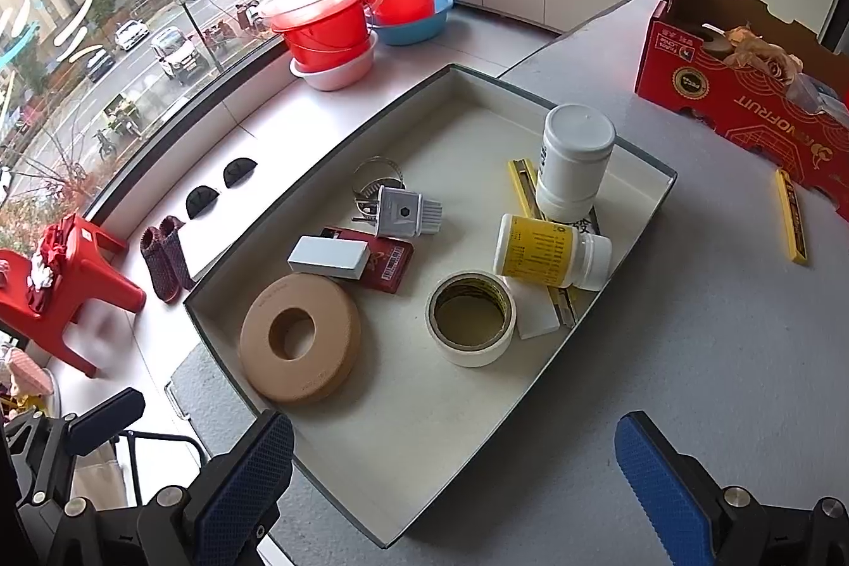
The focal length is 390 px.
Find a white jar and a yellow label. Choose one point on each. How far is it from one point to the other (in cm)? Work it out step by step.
White jar: pixel (577, 144), depth ≈ 17.7 cm
Yellow label: pixel (539, 249), depth ≈ 19.6 cm
Gap in the image plane ≈ 5.5 cm
Depth gap = 19.6 - 17.7 = 1.9 cm
Total distance = √(gap in the image plane² + depth gap²) = √(5.5² + 1.9²) = 5.8 cm
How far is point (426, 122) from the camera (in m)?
0.30
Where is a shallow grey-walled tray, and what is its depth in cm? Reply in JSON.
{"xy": [387, 441], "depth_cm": 21.0}
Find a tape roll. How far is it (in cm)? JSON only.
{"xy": [303, 378], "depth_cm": 21.1}
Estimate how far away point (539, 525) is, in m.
0.18
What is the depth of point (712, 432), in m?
0.19
